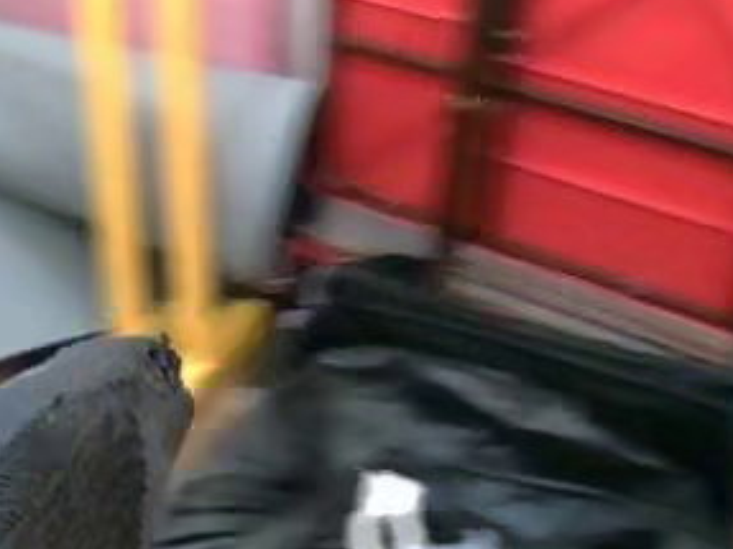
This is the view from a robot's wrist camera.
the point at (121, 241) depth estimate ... 122 cm
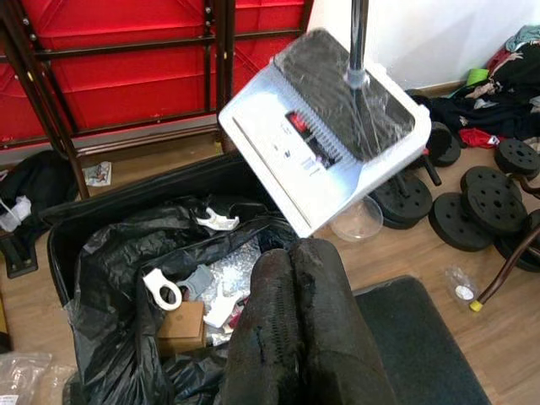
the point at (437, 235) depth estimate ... 111 cm
